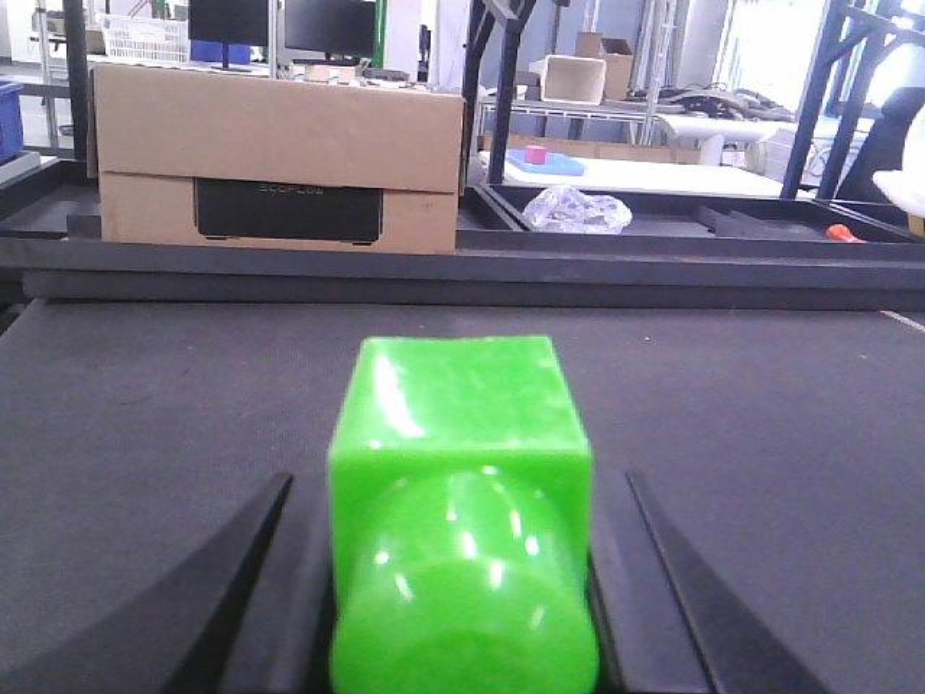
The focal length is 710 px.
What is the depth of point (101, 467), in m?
0.598
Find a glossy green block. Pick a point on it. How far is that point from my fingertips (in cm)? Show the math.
Where the fingertips would meet: at (444, 494), depth ~ 12.0 cm
Glossy green block: at (455, 420), depth ~ 9.2 cm
Ahead = object depth - fingertip depth = 9.2 - 12.0 = -2.8 cm
Right of the fingertips ~ 0.1 cm
Down from the fingertips ~ -1.7 cm
Total distance = sqrt(ahead**2 + right**2 + down**2) = sqrt((-2.8)**2 + 0.1**2 + (-1.7)**2) = 3.3 cm
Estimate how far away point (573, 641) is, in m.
0.075
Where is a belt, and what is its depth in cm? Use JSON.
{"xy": [146, 392], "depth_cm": 71.5}
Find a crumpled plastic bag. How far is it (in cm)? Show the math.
Location: (577, 210)
Opposite edges: (525, 207), (632, 215)
Size in pixels = sqrt((632 - 525)**2 + (215 - 207)**2) = 107 px
Actual size ~ 25.7 cm
Distance from the camera = focal length * actual size / size in pixels = 710 * 25.7 / 107 = 170.5 cm
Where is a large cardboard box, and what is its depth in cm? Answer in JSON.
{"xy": [276, 165], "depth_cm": 91.0}
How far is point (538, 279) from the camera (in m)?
1.019
